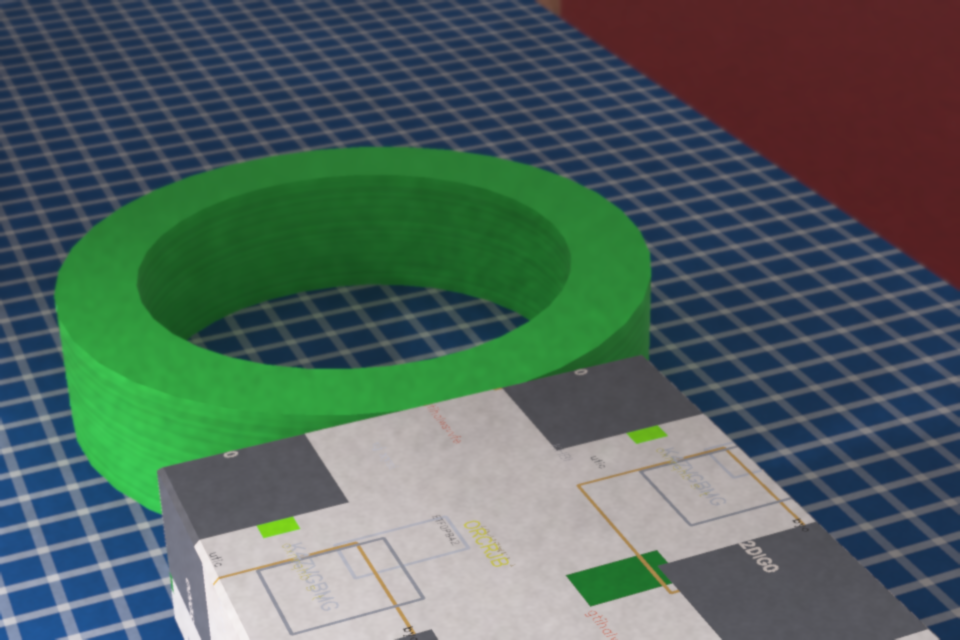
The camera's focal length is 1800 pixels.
1. Tell me the distance between the camera and the point at <493, 457>. Measure in inches. Digits only.
9.9
2. What's the distance between the point at <722, 455> and the point at <777, 629>, in inches? Digits only.
1.5
3. I'd like the distance from the camera to the point at <511, 561>. Measure in inches. Digits only.
9.1
